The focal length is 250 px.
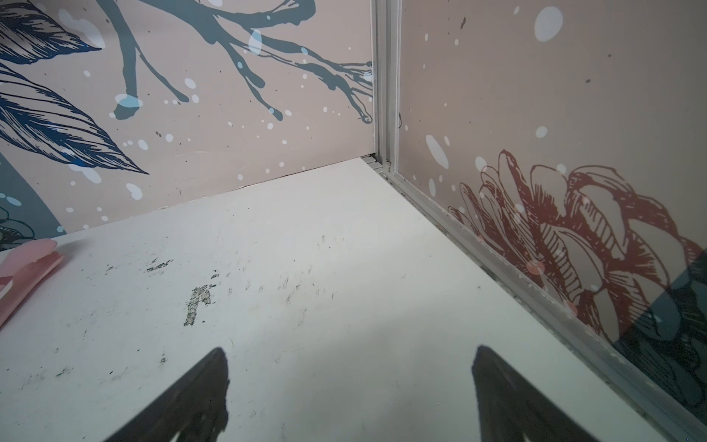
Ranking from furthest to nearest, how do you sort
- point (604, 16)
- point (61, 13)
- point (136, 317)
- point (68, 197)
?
point (68, 197) → point (61, 13) → point (136, 317) → point (604, 16)

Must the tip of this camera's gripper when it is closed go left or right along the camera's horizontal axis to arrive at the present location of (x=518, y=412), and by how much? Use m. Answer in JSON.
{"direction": "right", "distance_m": 0.048}

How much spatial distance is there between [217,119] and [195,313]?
0.30m

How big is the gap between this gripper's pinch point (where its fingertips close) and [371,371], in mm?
119

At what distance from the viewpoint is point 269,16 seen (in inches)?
14.62

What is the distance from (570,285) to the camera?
0.844ft

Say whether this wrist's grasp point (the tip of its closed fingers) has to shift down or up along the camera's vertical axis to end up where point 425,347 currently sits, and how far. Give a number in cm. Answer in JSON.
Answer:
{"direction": "down", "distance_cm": 5.0}

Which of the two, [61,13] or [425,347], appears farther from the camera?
[61,13]

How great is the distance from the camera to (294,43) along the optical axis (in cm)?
39.9

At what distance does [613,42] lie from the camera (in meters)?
0.18

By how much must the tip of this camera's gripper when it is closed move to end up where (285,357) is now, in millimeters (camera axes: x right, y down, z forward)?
(-55, 59, 113)

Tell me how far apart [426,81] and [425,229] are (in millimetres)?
214

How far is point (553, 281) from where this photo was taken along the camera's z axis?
10.77 inches

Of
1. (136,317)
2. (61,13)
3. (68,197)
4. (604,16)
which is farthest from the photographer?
(68,197)

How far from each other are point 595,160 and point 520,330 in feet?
0.49

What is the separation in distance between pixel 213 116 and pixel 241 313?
0.32m

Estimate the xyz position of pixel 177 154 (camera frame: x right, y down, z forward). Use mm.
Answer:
(-293, -98, 416)

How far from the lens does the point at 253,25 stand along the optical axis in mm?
371

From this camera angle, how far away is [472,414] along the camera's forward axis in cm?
16.9

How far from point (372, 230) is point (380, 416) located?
0.622ft

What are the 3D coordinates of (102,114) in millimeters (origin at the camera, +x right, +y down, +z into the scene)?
(-362, -139, 359)

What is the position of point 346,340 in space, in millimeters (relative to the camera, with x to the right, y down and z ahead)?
(-5, 100, 214)

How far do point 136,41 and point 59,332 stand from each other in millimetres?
342

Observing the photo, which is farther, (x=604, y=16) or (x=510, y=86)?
(x=510, y=86)

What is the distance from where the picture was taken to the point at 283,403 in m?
0.18

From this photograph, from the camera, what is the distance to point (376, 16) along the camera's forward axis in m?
0.41
